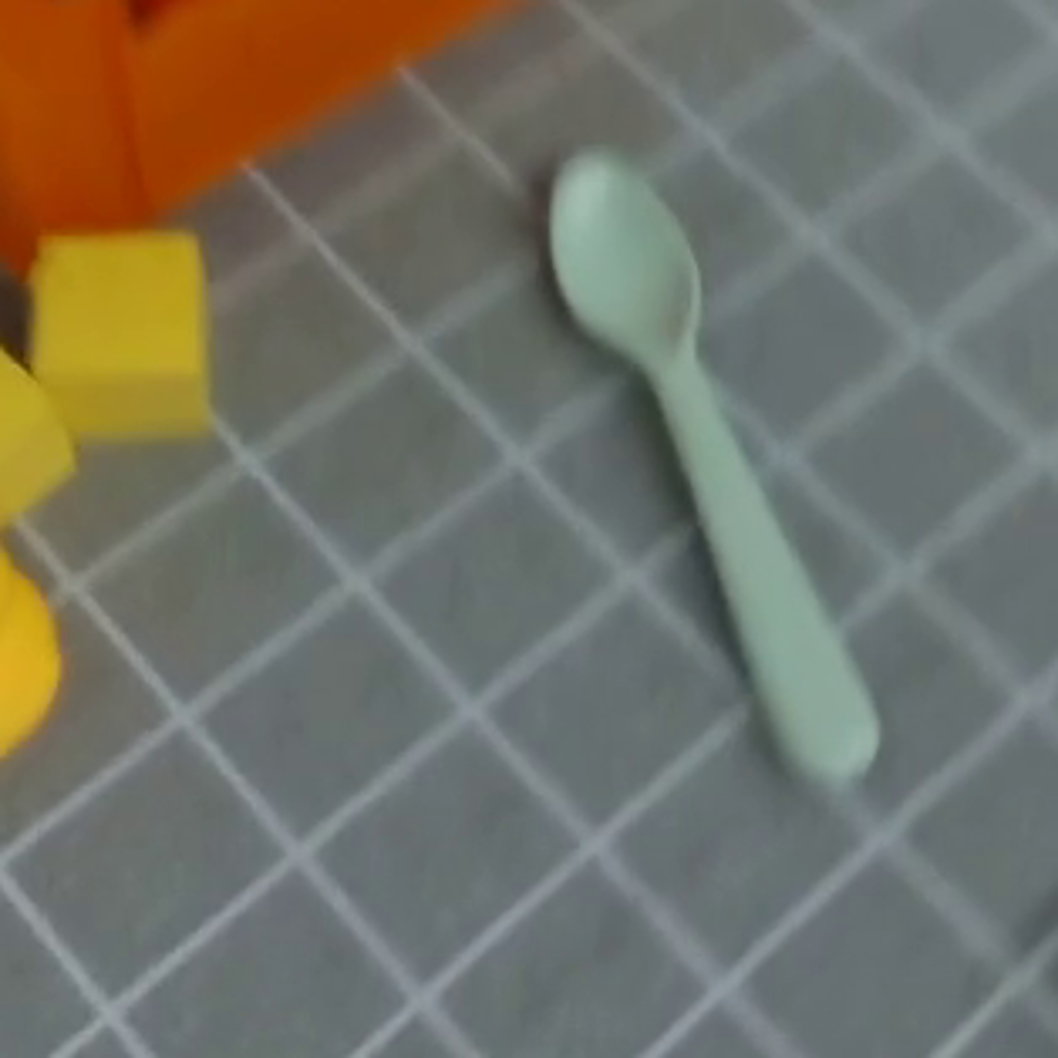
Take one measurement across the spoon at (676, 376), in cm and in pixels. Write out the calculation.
Actual size ~ 16.7 cm
Endpoints: (573, 160), (864, 768)
Apparent size = sqrt((864 - 573)**2 + (768 - 160)**2) = 674 px
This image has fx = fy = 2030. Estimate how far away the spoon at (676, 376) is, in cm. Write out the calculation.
Distance from the camera = focal length * actual size / apparent size = 2030 * 16.7 / 674 = 50.3 cm
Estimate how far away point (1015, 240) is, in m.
0.52
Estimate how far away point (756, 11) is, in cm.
55.5
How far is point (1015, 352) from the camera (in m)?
0.51
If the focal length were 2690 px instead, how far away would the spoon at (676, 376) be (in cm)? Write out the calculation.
Distance from the camera = focal length * actual size / apparent size = 2690 * 16.7 / 674 = 66.7 cm
